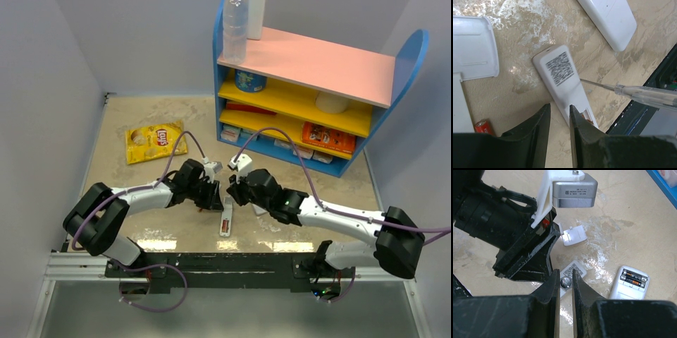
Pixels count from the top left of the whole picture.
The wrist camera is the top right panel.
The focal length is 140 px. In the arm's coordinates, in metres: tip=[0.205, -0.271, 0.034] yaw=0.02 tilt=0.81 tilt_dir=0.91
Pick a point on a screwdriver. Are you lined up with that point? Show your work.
Screwdriver: pixel (642, 96)
Spot straight below the gripper: (550, 101)
Error right in the image ≈ 0.017 m
Error up in the image ≈ 0.032 m
Image right, in the arm's axes = (cos(yaw), sin(yaw)) = (cos(0.02), sin(0.02)) = (1.000, 0.020)
Image up, in the arm's axes = (-sin(yaw), cos(yaw)) = (-0.020, 1.000)
Move = error right × image right + error up × image up = 0.017 × (1.000, 0.020) + 0.032 × (-0.020, 1.000) = (0.016, 0.032) m
Target = tip + move = (0.205, -0.271) + (0.016, 0.032) = (0.221, -0.239) m
Length of the move = √(0.016² + 0.032²) = 0.036 m
Lined up (within 0.02 m)? 0.036 ≥ 0.02, so no
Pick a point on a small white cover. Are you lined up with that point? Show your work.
Small white cover: pixel (474, 52)
Spot straight below the gripper: (550, 101)
Error right in the image ≈ -0.070 m
Error up in the image ≈ 0.058 m
Image right, in the arm's axes = (cos(yaw), sin(yaw)) = (cos(0.02), sin(0.02)) = (1.000, 0.020)
Image up, in the arm's axes = (-sin(yaw), cos(yaw)) = (-0.020, 1.000)
Move = error right × image right + error up × image up = -0.070 × (1.000, 0.020) + 0.058 × (-0.020, 1.000) = (-0.071, 0.057) m
Target = tip + move = (0.205, -0.271) + (-0.071, 0.057) = (0.134, -0.214) m
Length of the move = √((-0.071)² + 0.057²) = 0.091 m
Lined up (within 0.02 m)? 0.091 ≥ 0.02, so no
